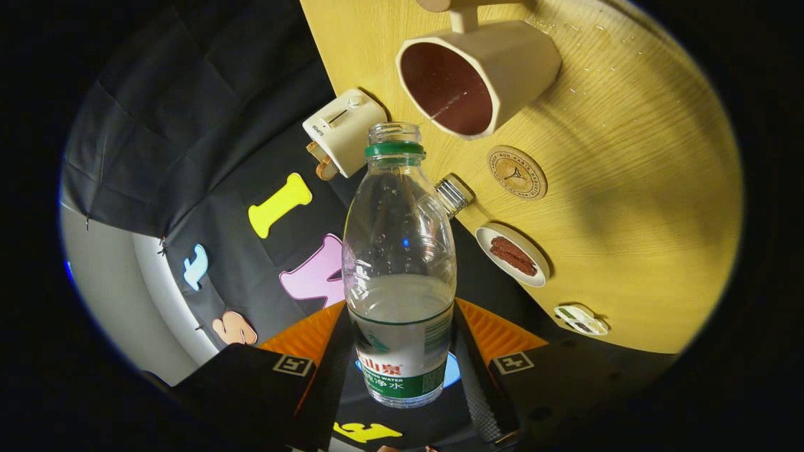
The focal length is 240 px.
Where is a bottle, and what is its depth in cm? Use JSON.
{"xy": [397, 245], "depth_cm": 10.0}
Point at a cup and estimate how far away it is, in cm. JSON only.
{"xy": [477, 67], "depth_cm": 9.1}
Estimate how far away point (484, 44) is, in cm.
8.8
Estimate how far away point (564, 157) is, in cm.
20.5
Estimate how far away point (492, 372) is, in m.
0.062
